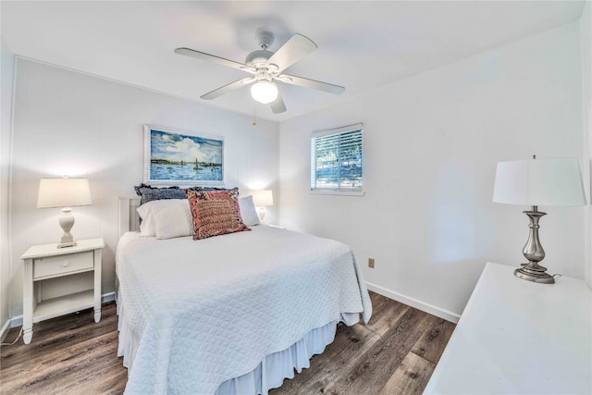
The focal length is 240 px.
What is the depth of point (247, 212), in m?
2.86
